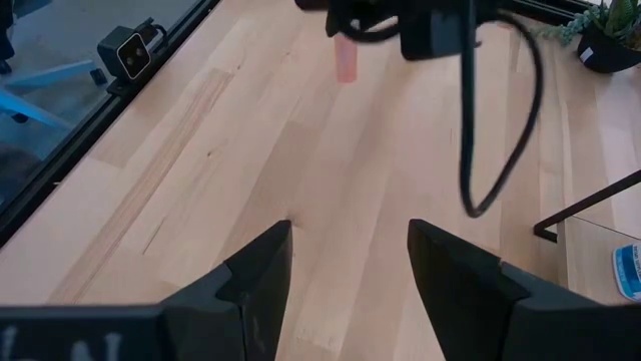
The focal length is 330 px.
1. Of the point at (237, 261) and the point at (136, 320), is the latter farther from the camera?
no
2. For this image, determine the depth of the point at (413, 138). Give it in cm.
42.6cm
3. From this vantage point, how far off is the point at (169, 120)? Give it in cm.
39.4cm
